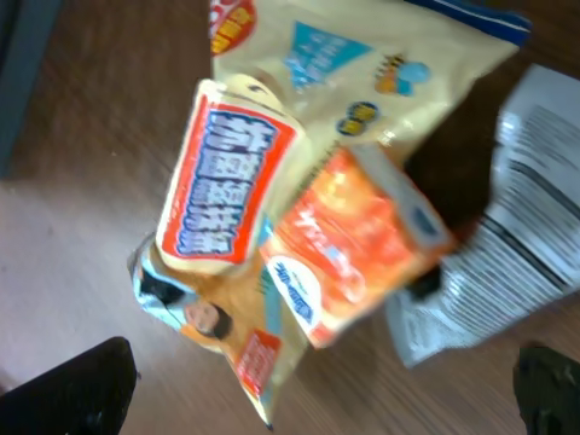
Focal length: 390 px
<question>Along the approach direction, how far must the gripper still advance to reach the orange packet near (359, 239)? Round it.</question>
<answer>I'd say 0.05m.</answer>
<question>The orange packet near (359, 239), relative to the gripper: left side or right side?</question>
<answer>I'd say right.</answer>
